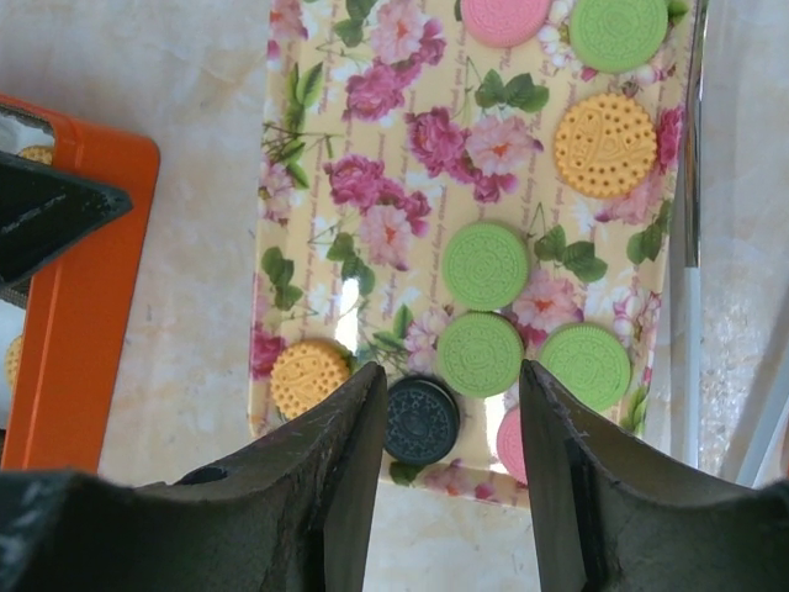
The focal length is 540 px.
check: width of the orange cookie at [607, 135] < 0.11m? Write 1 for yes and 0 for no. 1
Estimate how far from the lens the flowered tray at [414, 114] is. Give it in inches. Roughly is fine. ~11in
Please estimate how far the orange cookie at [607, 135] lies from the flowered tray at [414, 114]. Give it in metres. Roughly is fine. ~0.10m
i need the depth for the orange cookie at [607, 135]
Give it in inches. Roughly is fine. ~10in
